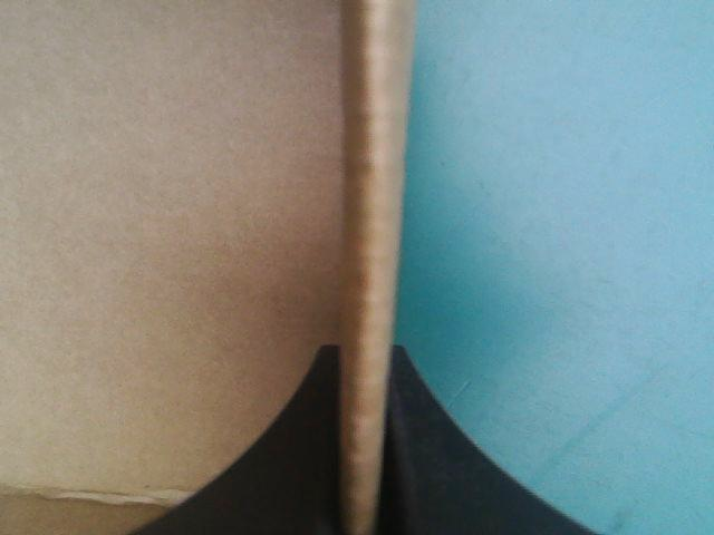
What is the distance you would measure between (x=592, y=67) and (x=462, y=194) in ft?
0.201

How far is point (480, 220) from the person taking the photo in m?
0.201

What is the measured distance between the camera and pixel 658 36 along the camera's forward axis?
0.188 meters

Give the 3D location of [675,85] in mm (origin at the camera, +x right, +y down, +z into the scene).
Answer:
(108, -53, 189)

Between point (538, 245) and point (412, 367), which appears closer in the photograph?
point (412, 367)

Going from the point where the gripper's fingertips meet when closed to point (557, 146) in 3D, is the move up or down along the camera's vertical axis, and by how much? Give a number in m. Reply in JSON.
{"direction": "up", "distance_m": 0.066}

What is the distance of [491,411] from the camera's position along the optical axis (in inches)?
8.08

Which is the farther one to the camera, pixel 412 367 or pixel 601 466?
pixel 601 466

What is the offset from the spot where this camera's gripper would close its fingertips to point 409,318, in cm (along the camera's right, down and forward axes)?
(1.9, -0.3, 8.4)

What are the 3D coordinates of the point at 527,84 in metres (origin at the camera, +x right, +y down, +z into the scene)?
(0.060, -0.055, 0.195)

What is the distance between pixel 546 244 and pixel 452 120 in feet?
0.183

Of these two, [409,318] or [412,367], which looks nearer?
[412,367]

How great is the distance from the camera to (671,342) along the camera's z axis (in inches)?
7.70

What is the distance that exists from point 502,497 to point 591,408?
15.2 centimetres

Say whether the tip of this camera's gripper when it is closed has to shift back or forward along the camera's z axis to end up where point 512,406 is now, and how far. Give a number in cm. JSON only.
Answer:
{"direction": "forward", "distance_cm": 8.2}

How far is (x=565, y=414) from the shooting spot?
0.662ft

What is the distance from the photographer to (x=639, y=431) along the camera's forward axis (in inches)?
7.84

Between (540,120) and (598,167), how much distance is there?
0.026m

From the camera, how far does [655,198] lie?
193 millimetres

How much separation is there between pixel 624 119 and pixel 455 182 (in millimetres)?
60

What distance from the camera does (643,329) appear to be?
0.196 meters

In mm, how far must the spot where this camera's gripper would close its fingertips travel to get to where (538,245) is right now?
104

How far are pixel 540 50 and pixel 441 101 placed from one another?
0.038 metres

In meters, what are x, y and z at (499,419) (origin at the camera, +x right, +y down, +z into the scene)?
(0.053, 0.066, 0.205)

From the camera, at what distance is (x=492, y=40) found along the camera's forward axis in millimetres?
195
